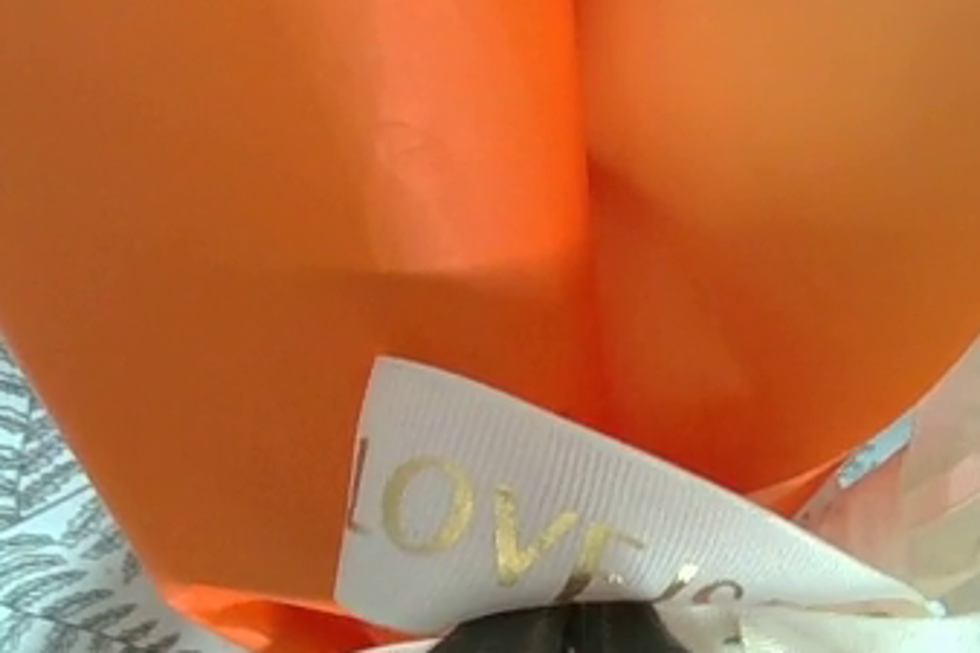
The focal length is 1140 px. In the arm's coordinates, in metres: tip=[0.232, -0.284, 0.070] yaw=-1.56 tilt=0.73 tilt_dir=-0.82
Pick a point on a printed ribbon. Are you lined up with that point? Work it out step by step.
Printed ribbon: pixel (879, 619)
Spot straight below the gripper: (384, 414)
Offset right in the picture ≈ 0.021 m
Offset up in the picture ≈ 0.003 m
Picture right, in the arm's axes = (cos(yaw), sin(yaw)) = (cos(-1.56), sin(-1.56)) = (0.011, -1.000)
Picture up, in the arm's axes = (-sin(yaw), cos(yaw)) = (1.000, 0.011)
Move = offset right * picture right + offset up * picture up = 0.021 * (0.011, -1.000) + 0.003 * (1.000, 0.011) = (0.003, -0.021) m
Target = tip + move = (0.232, -0.284) + (0.003, -0.021) = (0.235, -0.305) m
Distance to move = sqrt(0.003^2 + (-0.021)^2) = 0.021 m
Lined up (within 0.02 m)? 0.021 >= 0.02, so no
